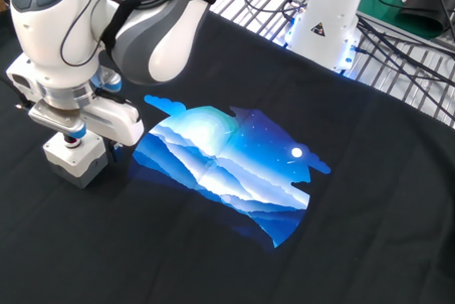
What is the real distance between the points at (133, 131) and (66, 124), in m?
0.157
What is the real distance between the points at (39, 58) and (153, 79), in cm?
13.9
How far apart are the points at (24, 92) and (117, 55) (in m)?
0.224
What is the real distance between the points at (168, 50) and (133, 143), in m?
0.199
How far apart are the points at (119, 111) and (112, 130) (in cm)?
3.8
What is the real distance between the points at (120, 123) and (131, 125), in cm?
2.1
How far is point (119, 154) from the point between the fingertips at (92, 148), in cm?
5.1
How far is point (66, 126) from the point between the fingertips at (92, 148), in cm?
6.0
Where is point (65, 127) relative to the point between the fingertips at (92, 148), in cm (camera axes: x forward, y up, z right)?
-3.4, 3.7, -3.4
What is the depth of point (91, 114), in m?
0.665
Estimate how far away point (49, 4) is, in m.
0.510
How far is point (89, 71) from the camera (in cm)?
61.1
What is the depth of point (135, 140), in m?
0.697
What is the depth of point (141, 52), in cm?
54.3
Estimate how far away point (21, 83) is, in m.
0.645
